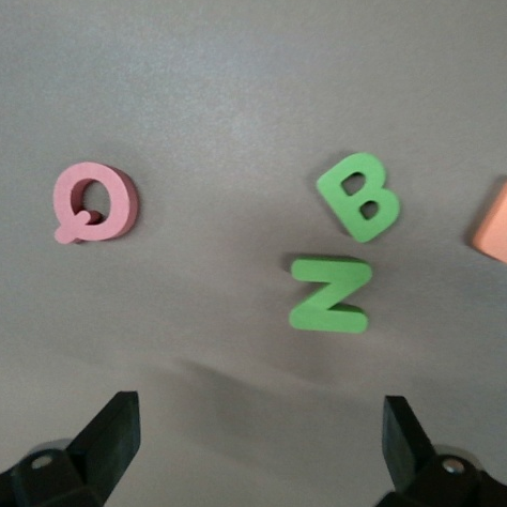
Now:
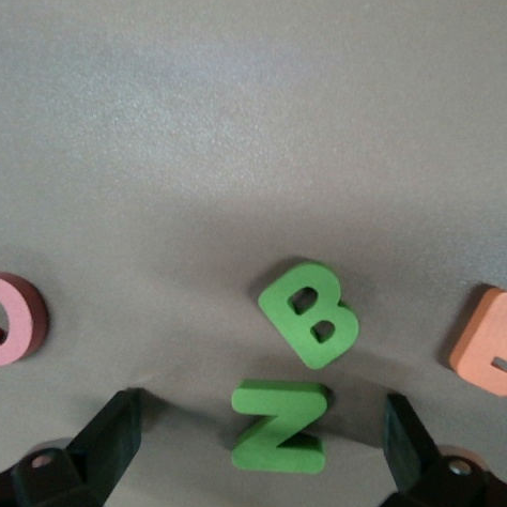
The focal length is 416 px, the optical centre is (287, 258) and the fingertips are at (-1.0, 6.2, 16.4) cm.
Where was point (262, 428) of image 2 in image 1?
[317, 293]
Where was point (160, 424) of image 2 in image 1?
[231, 291]
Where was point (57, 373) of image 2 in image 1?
[145, 250]
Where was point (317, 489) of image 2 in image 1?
[359, 348]
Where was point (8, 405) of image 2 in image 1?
[103, 279]
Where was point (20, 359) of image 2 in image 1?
[118, 235]
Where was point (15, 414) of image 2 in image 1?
[110, 284]
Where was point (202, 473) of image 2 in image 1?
[264, 333]
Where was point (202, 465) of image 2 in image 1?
[264, 327]
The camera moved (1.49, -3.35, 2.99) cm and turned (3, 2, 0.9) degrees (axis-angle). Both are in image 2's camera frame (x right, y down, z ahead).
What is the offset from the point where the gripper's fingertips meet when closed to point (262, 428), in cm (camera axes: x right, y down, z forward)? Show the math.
In image 1: (317, 293)
Lens distortion: small
With the camera's turn undone = (317, 293) rotated by (-3, -2, -0.9) degrees = (303, 315)
Disparity in y = 315 - 428 = -113 px
Pixels from centre = 315 - 258 = 57 px
Depth = (focal length * move down - pixels from centre * move ahead) / disparity = (416 * (-3.35) - 57 * 2.99) / (-113) = (-1393.6 - 170.43) / (-113) = -1564.03 / (-113) = 13.8 cm
Right of the camera = (x - centre x) * depth / focal length = (262 - 287) * 13.8 / 416 = -0.8 cm
Down from the camera = (y - centre y) * depth / focal length = (428 - 258) * 13.8 / 416 = 5.6 cm
Offset = (right, down, depth) - fingertips = (-0.8, 5.6, 13.8) - (-1.0, 6.2, 16.4) = (0.2, -0.6, -2.6) cm
If I closed now, would that point be between the fingertips? maybe
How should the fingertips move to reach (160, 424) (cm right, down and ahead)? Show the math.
In image 1: (231, 291)
Lens distortion: small
With the camera's turn undone = (231, 291) rotated by (-3, -2, -0.9) degrees = (216, 314)
Disparity in y = 314 - 424 = -110 px
Pixels from centre = 314 - 258 = 56 px
Depth = (focal length * move down - pixels from centre * move ahead) / disparity = (416 * (-3.35) - 56 * 2.99) / (-110) = (-1393.6 - 167.44) / (-110) = -1561.04 / (-110) = 14.2 cm
Right of the camera = (x - centre x) * depth / focal length = (160 - 287) * 14.2 / 416 = -4.3 cm
Down from the camera = (y - centre y) * depth / focal length = (424 - 258) * 14.2 / 416 = 5.7 cm
Offset = (right, down, depth) - fingertips = (-4.3, 5.7, 14.2) - (-1.0, 6.2, 16.4) = (-3.3, -0.5, -2.2) cm
If I closed now, would that point be between the fingertips? maybe
